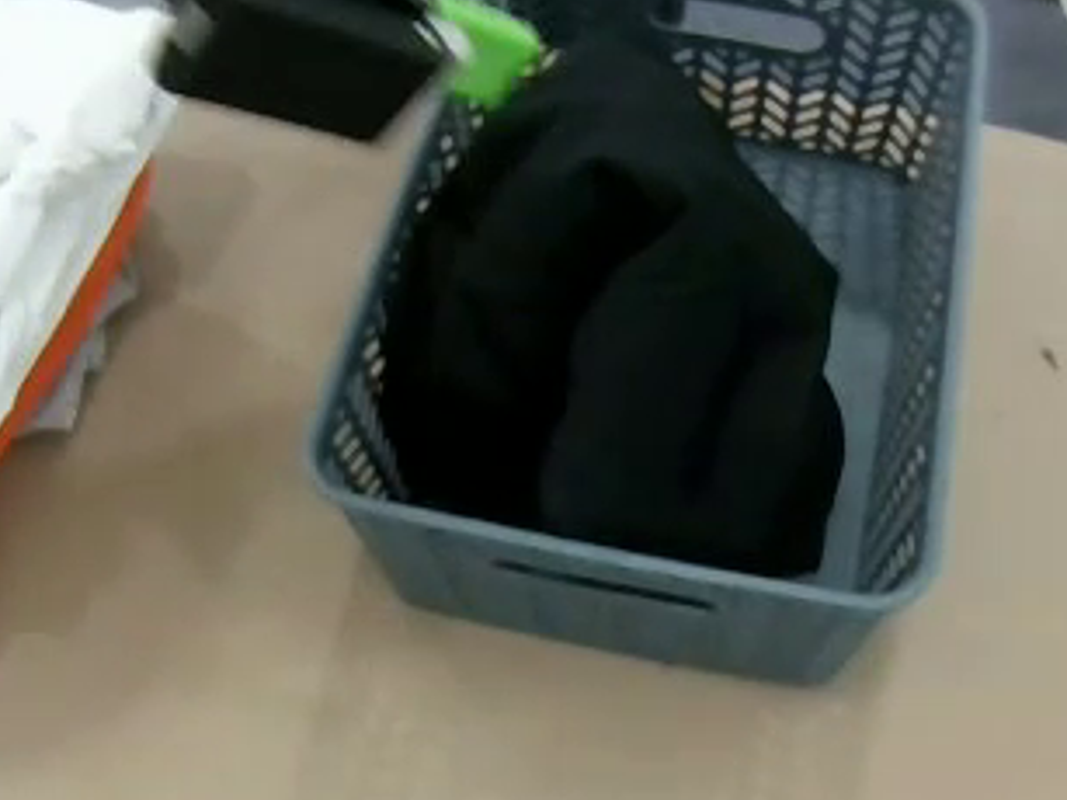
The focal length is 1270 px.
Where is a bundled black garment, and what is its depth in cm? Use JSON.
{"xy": [609, 304], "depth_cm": 41.9}
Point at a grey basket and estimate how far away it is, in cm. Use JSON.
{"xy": [842, 71], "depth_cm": 57.2}
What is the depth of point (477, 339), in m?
0.450
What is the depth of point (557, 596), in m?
0.475
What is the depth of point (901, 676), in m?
0.530
